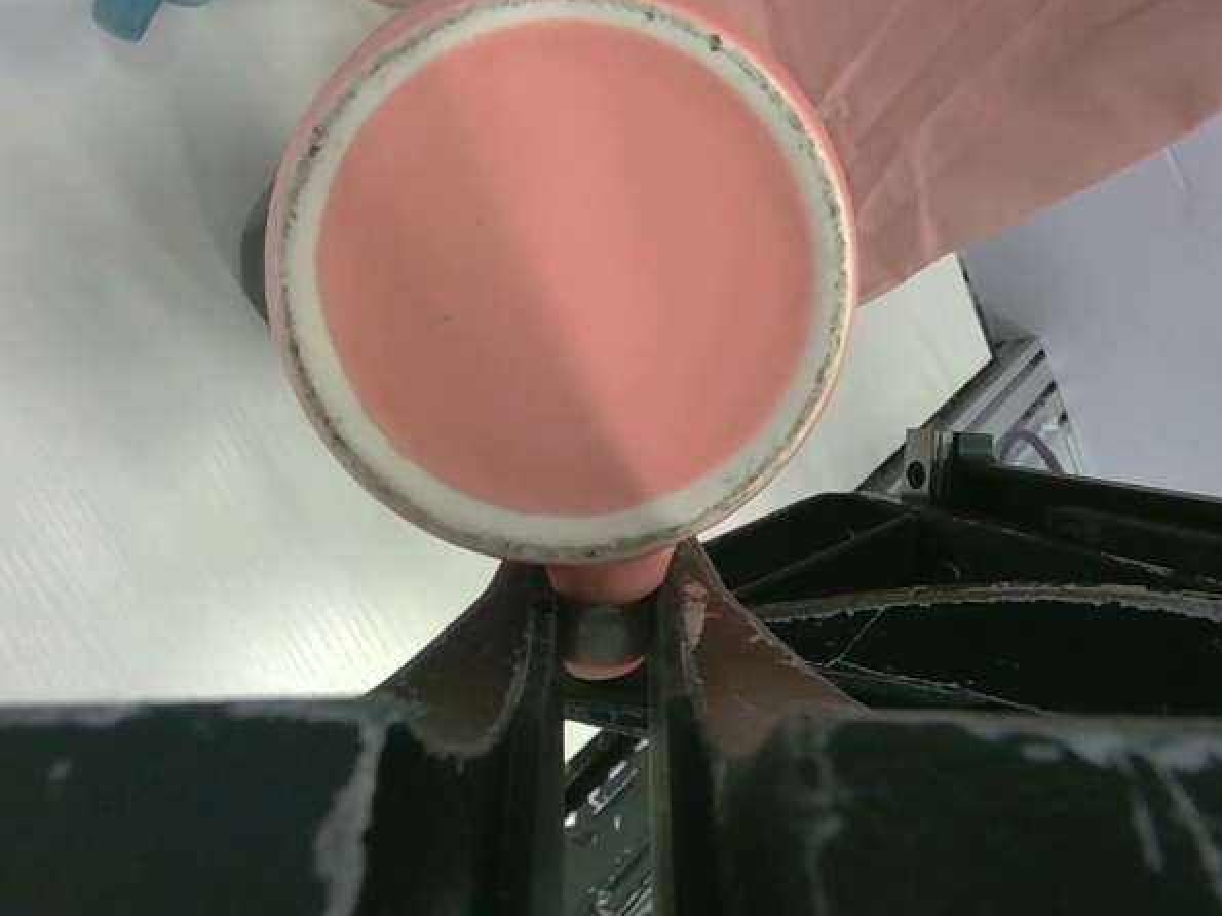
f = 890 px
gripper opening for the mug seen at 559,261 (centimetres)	5.8
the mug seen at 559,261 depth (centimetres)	8.7
